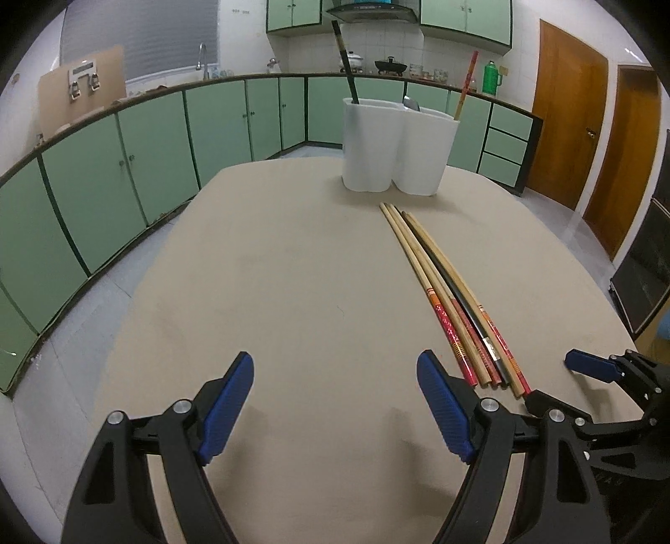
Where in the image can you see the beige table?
(293,293)
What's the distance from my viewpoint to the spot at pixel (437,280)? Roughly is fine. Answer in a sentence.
It's 211 millimetres away.
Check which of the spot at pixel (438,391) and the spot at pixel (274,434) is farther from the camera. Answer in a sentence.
The spot at pixel (274,434) is further away.
